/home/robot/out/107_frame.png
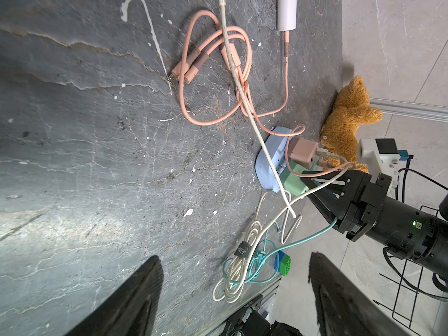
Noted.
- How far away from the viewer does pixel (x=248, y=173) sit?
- Roughly 311 mm
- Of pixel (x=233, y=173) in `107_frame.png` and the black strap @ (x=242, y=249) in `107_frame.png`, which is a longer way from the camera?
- The black strap @ (x=242, y=249) in `107_frame.png`
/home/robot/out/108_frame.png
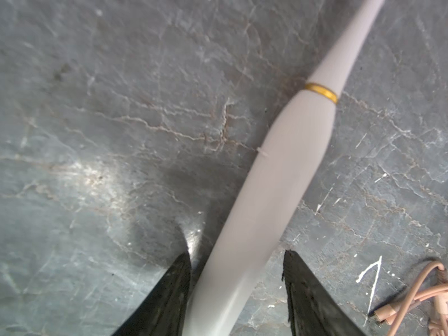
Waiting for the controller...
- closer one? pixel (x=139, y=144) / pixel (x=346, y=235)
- Pixel (x=139, y=144)
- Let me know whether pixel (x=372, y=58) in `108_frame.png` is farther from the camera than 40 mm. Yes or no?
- Yes
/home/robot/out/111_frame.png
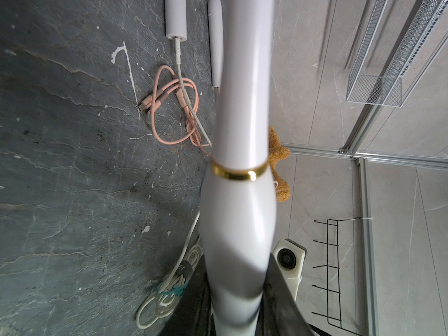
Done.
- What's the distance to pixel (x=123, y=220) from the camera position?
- Roughly 212 mm
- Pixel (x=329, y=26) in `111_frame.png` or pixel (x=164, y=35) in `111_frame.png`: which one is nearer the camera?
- Pixel (x=164, y=35) in `111_frame.png`
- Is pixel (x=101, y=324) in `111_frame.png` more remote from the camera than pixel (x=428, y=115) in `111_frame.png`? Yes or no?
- No
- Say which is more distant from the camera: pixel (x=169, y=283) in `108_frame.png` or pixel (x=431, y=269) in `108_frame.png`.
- Pixel (x=431, y=269) in `108_frame.png`
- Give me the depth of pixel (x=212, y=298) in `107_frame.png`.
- Roughly 343 mm
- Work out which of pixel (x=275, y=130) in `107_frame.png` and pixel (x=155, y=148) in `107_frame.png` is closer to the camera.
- Pixel (x=155, y=148) in `107_frame.png`
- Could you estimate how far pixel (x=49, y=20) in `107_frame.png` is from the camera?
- Roughly 102 mm
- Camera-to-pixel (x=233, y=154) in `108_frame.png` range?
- Roughly 85 mm
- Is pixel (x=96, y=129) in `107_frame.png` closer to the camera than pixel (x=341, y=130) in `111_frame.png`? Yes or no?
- Yes
